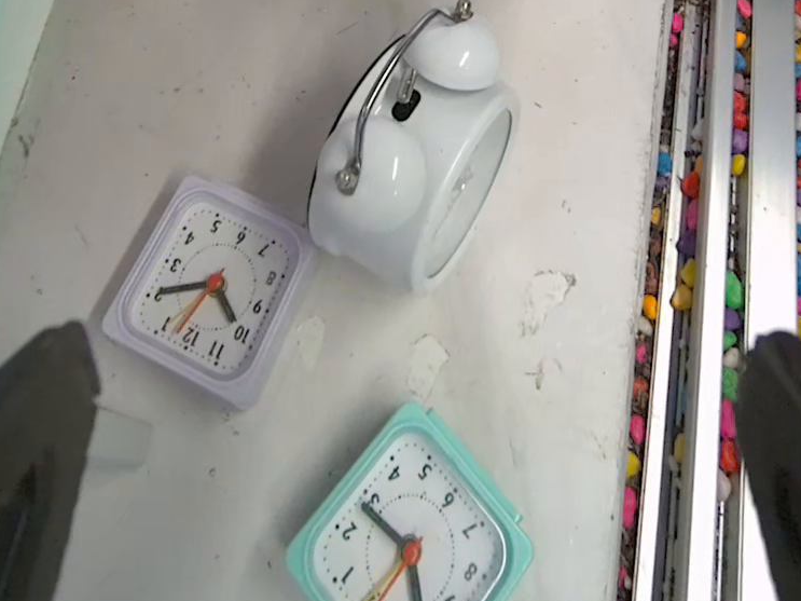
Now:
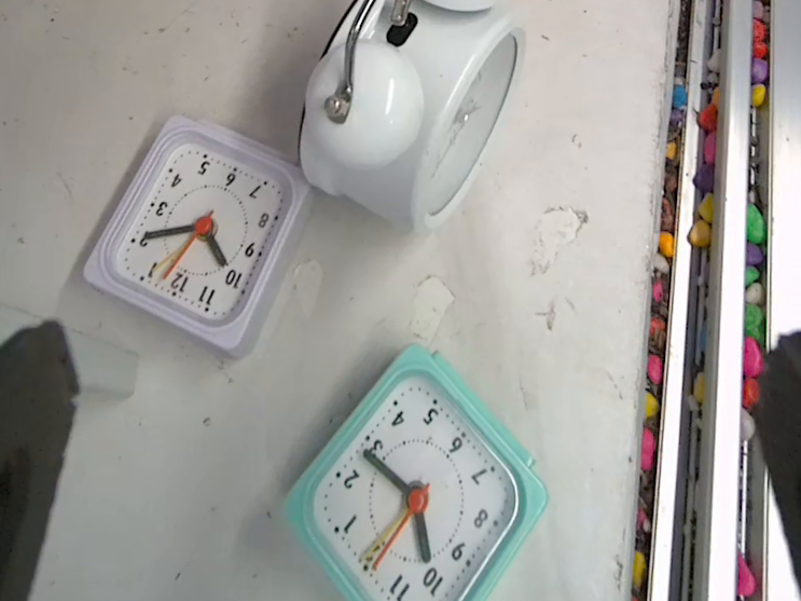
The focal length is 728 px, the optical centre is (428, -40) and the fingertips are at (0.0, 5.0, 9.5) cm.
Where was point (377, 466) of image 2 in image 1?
[374, 519]
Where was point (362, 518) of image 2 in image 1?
[359, 569]
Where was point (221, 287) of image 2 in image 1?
[230, 342]
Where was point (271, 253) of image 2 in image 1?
[277, 310]
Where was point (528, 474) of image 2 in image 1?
[516, 529]
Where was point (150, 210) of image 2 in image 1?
[164, 267]
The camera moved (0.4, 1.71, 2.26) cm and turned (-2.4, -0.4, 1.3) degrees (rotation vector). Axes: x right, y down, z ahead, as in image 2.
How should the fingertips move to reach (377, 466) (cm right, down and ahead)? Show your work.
In image 1: (374, 519)
Lens distortion: small
With the camera's turn undone = (374, 519) rotated by (2.4, 0.4, -1.3) degrees = (393, 473)
Shift in x = 393 − 377 = 16 px
Pixels from centre = 393 − 428 = -35 px
Depth = (focal length × move right − pixels from centre × move ahead) ÷ shift = (728 × 0.4 − (-35) × 2.26) ÷ 16 = (291.2 − (-79.1)) ÷ 16 = 370.3 ÷ 16 = 23.1 cm
Right of the camera ≈ -1.6 cm
Down from the camera ≈ 15.0 cm
Offset = (right, down, depth) − fingertips = (-1.6, 15.0, 23.1) − (0.0, 5.0, 9.5) = (-1.6, 10.0, 13.6) cm
Between the fingers? no
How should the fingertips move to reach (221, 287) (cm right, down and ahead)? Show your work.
In image 1: (230, 342)
Lens distortion: small
With the camera's turn undone = (230, 342) rotated by (2.4, 0.4, -1.3) degrees = (248, 307)
Shift in x = 248 − 221 = 27 px
Pixels from centre = 248 − 428 = -180 px
Depth = (focal length × move right − pixels from centre × move ahead) ÷ shift = (728 × 0.4 − (-180) × 2.26) ÷ 27 = (291.2 − (-406.8)) ÷ 27 = 698 ÷ 27 = 25.9 cm
Right of the camera ≈ -7.4 cm
Down from the camera ≈ 10.9 cm
Offset = (right, down, depth) − fingertips = (-7.4, 10.9, 25.9) − (0.0, 5.0, 9.5) = (-7.4, 5.9, 16.4) cm
Between the fingers? no
